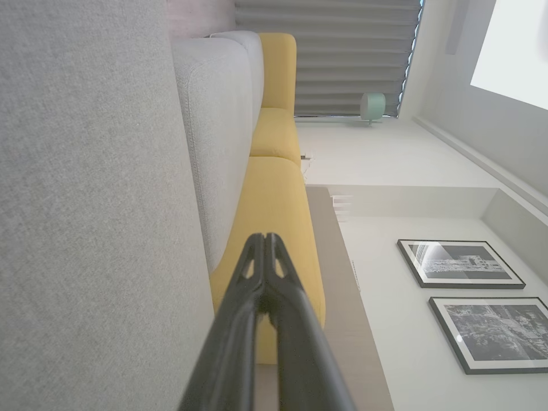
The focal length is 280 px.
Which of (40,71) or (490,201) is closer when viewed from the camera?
(40,71)

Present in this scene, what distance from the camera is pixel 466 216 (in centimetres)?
224.1

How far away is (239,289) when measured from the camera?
77mm

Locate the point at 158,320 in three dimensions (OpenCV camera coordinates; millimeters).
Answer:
(-119, 120, 278)

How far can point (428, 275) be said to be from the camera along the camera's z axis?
66.01 inches

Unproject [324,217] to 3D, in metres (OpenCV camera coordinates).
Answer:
(0.313, 0.078, 1.751)

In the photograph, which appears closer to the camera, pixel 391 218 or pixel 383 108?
pixel 391 218

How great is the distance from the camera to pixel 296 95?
3.69m

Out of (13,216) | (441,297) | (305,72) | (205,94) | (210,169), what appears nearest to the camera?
(13,216)

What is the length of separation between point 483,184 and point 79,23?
103.49 inches

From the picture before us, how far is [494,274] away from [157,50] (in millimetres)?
2118

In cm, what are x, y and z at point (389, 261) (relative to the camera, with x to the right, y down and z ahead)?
(74.5, 36.0, 180.9)

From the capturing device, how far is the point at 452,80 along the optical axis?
121.86 inches

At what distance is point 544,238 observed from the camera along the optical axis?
1719 mm

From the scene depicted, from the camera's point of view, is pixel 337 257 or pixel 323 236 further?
pixel 323 236

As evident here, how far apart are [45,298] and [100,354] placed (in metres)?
0.07

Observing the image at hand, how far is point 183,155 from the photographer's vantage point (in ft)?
1.27

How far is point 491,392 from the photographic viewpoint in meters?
1.12

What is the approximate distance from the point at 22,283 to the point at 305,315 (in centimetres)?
14.8

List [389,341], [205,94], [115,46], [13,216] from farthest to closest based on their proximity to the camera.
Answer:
[389,341]
[205,94]
[115,46]
[13,216]

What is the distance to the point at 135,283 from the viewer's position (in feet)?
0.76

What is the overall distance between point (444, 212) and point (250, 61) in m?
1.81

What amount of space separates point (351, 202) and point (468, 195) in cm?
89.9
